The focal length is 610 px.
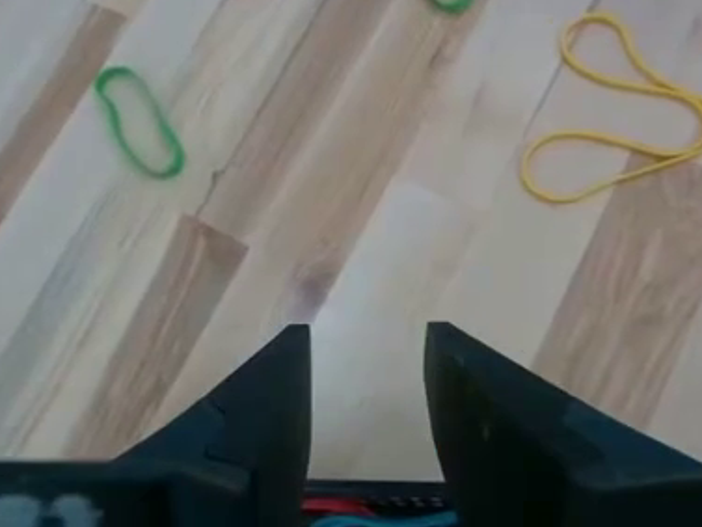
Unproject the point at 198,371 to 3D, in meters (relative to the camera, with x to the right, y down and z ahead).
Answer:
(-0.068, 0.048, 0.267)

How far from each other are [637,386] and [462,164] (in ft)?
0.375

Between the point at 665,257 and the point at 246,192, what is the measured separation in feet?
0.599

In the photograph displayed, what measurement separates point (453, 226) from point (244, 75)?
0.132 m

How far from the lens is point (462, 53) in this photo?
0.286 meters

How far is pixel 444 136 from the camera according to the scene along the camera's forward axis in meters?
0.277

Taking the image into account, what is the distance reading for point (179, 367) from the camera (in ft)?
0.883

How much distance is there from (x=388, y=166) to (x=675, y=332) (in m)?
0.135

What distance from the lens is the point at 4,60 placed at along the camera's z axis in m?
0.334

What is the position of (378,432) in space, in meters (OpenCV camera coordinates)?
(0.011, 0.069, 0.248)

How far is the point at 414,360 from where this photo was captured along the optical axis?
25.3 cm

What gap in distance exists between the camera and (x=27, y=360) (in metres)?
0.283

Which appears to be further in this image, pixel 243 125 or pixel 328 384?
pixel 243 125

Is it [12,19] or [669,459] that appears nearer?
[669,459]

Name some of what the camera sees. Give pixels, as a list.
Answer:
- green band (138, 120)

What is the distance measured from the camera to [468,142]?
27.4 cm

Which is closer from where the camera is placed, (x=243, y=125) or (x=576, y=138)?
(x=576, y=138)

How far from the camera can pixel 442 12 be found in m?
0.293
